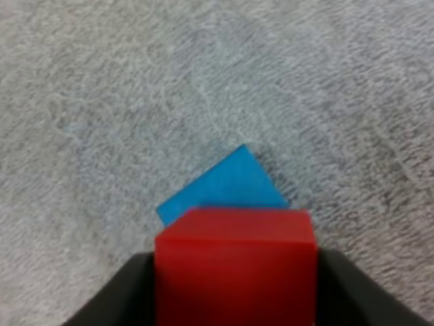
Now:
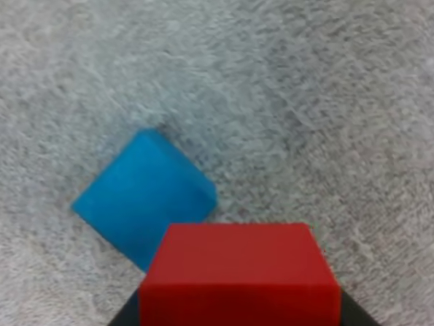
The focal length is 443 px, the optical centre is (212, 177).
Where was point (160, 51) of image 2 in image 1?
[270, 84]
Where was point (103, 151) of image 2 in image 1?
[192, 172]
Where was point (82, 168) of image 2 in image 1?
[167, 184]
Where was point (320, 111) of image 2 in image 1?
[430, 169]
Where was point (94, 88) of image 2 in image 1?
[198, 109]
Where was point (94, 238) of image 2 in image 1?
hidden
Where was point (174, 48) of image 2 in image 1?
[285, 84]
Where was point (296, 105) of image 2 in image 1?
[405, 158]
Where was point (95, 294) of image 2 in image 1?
hidden
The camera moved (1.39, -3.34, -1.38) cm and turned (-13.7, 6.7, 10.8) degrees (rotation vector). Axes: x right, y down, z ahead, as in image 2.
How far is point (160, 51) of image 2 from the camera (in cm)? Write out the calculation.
In image 1: (270, 84)
Lens distortion: small
With the camera's turn undone = (270, 84) rotated by (13.7, -6.7, -10.8) degrees = (190, -39)
Shift in y = -39 - 51 = -90 px
Pixels from centre = -39 - 177 = -216 px
Depth = (focal length * move down - pixels from centre * move ahead) / shift = (443 * (-3.34) - (-216) * (-1.38)) / (-90) = (-1479.62 - 298.08) / (-90) = -1777.7 / (-90) = 19.8 cm
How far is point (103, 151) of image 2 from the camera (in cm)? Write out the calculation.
In image 1: (192, 172)
Lens distortion: small
With the camera's turn undone = (192, 172) rotated by (13.7, -6.7, -10.8) degrees = (127, 73)
Shift in y = 73 - 151 = -78 px
Pixels from centre = 73 - 177 = -104 px
Depth = (focal length * move down - pixels from centre * move ahead) / shift = (443 * (-3.34) - (-104) * (-1.38)) / (-78) = (-1479.62 - 143.52) / (-78) = -1623.14 / (-78) = 20.8 cm
